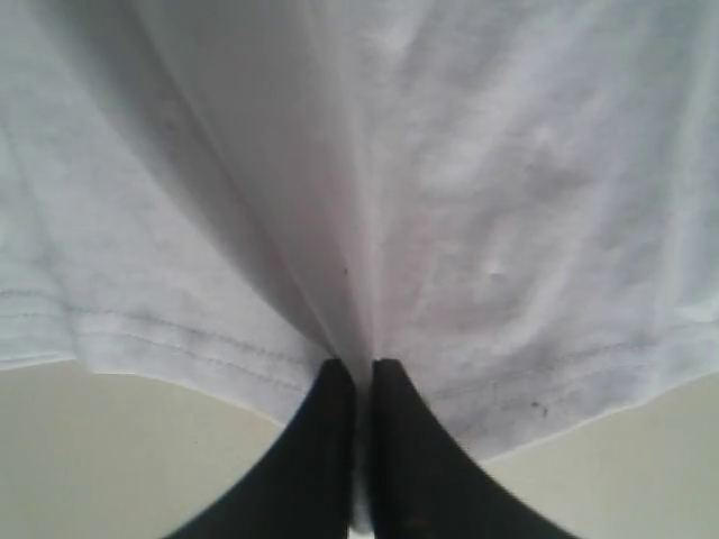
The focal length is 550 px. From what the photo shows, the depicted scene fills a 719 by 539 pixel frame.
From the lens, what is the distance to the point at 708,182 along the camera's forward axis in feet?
0.528

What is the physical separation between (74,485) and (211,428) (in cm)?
4.7

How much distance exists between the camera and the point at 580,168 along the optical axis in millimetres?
156

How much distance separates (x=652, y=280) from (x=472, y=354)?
0.193 ft

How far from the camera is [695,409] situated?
0.197 m

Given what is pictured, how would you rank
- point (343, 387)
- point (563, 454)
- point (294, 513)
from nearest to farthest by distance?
1. point (294, 513)
2. point (343, 387)
3. point (563, 454)

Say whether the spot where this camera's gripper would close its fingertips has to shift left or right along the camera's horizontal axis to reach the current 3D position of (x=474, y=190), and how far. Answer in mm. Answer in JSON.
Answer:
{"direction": "right", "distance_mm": 31}

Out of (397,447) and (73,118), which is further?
(73,118)

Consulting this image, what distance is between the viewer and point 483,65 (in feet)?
0.468

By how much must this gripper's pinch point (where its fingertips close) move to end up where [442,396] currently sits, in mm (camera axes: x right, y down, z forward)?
(25, 13, 56)

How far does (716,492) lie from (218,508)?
0.217m

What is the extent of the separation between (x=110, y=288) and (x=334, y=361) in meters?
0.079

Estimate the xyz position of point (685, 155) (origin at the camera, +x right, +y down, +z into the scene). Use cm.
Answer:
(9.2, -2.6, 15.7)

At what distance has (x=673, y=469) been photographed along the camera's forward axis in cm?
20.5

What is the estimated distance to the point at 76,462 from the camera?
6.90 inches

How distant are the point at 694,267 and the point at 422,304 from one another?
8.5 centimetres

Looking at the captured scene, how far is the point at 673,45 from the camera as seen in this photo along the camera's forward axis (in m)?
0.148

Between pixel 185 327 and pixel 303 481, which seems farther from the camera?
pixel 185 327

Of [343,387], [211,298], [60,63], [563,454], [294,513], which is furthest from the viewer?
[563,454]

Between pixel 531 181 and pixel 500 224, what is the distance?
0.015 m

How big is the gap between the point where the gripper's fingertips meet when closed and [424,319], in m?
0.050

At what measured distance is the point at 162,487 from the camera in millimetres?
181

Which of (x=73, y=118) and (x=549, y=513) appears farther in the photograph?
(x=549, y=513)

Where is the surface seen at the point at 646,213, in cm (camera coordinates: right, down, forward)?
(8.4, -1.0, 16.2)

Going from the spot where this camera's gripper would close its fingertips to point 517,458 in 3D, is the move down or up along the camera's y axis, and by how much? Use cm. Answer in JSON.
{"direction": "down", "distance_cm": 3.9}

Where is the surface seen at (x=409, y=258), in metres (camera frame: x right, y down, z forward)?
(0.015, 0.003, 0.160)

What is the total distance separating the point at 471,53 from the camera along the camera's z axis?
14.2 cm
